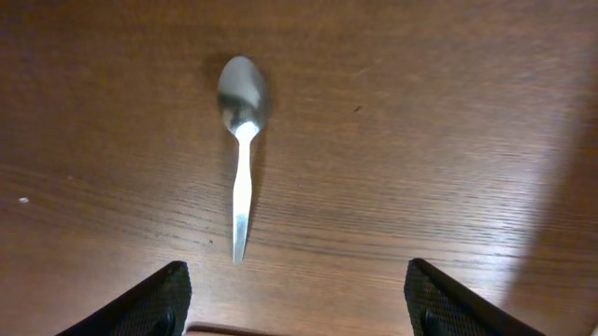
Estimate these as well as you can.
Are my fingertips within 0.057 metres of the spoon located at x=241, y=83?
1. Yes 2. No
2
